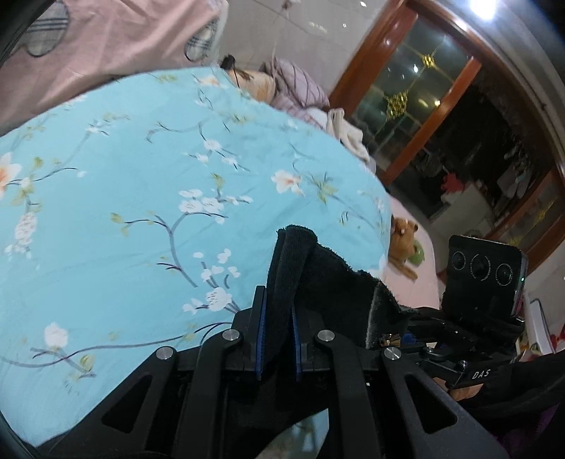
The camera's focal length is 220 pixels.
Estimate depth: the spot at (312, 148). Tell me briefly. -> Close to 46 centimetres.
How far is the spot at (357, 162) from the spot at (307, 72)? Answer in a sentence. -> I'd say 131 centimetres.
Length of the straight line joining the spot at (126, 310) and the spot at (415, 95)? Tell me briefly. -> Estimated: 229 centimetres.
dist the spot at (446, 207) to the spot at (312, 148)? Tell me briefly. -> Estimated: 332 centimetres.
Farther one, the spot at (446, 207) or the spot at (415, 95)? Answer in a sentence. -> The spot at (446, 207) lies farther out.
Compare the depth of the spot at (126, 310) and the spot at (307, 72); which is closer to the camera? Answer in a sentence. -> That's the spot at (126, 310).
